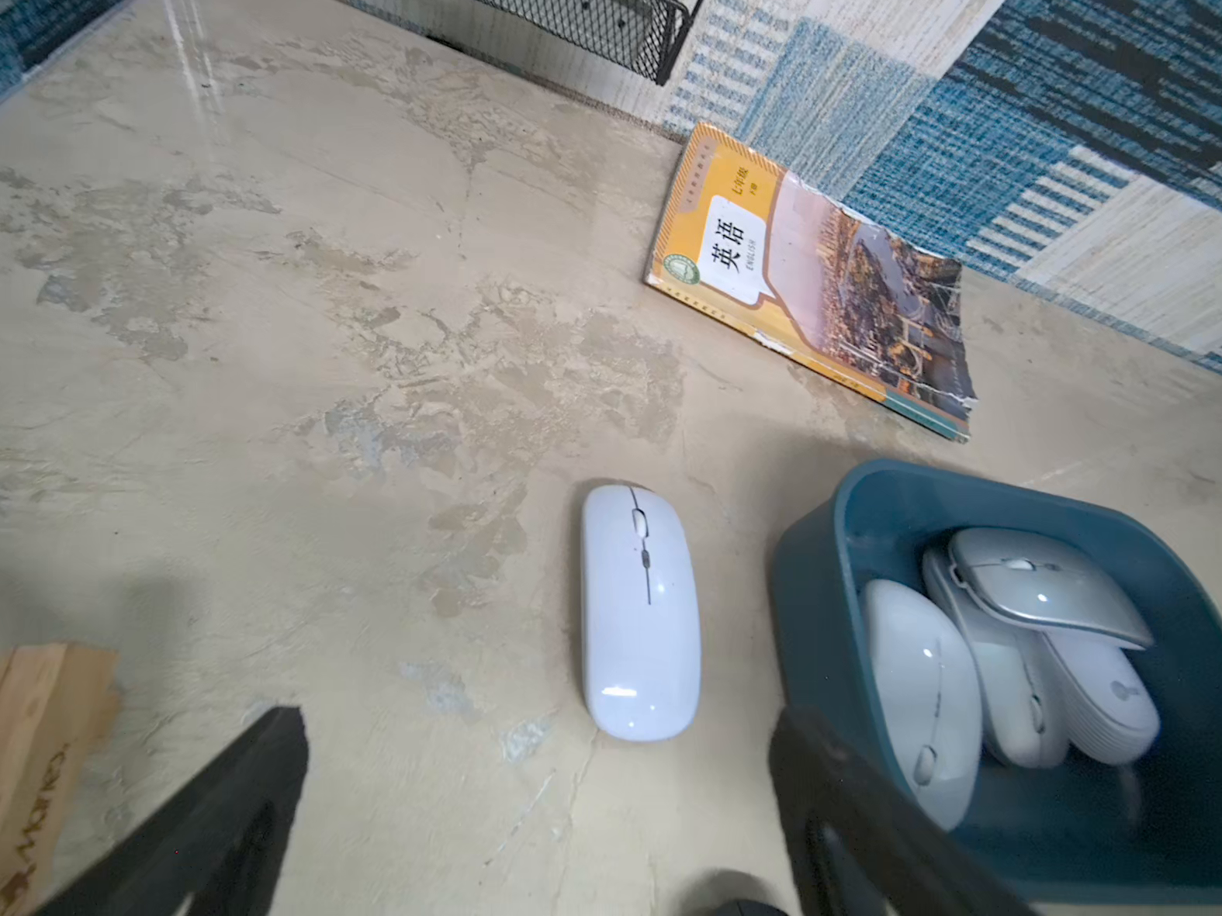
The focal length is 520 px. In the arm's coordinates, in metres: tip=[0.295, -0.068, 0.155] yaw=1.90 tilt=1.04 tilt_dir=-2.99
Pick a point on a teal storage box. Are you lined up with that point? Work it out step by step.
Teal storage box: at (1140, 843)
Spot straight below the gripper: (445, 754)
Offset right in the image: about 0.365 m
Offset up in the image: about -0.035 m
Image right, in the arm's axes = (cos(yaw), sin(yaw)) = (cos(1.90), sin(1.90)) = (-0.323, 0.946)
Image up, in the arm's axes = (-sin(yaw), cos(yaw)) = (-0.946, -0.323)
Move = offset right * image right + offset up * image up = 0.365 * (-0.323, 0.946) + (-0.035) * (-0.946, -0.323) = (-0.085, 0.357) m
Target = tip + move = (0.295, -0.068) + (-0.085, 0.357) = (0.210, 0.289) m
Distance to move = sqrt((-0.085)^2 + 0.357^2) = 0.367 m
Lined up (within 0.02 m)? 0.367 >= 0.02, so no
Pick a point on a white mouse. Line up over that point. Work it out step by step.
White mouse: at (919, 649)
Spot straight below the gripper: (445, 754)
Offset right in the image: about 0.222 m
Offset up in the image: about 0.043 m
Image right, in the arm's axes = (cos(yaw), sin(yaw)) = (cos(1.90), sin(1.90)) = (-0.323, 0.946)
Image up, in the arm's axes = (-sin(yaw), cos(yaw)) = (-0.946, -0.323)
Move = offset right * image right + offset up * image up = 0.222 * (-0.323, 0.946) + 0.043 * (-0.946, -0.323) = (-0.112, 0.196) m
Target = tip + move = (0.295, -0.068) + (-0.112, 0.196) = (0.183, 0.128) m
Distance to move = sqrt((-0.112)^2 + 0.196^2) = 0.226 m
Lined up already (within 0.02 m)? 0.226 >= 0.02, so no
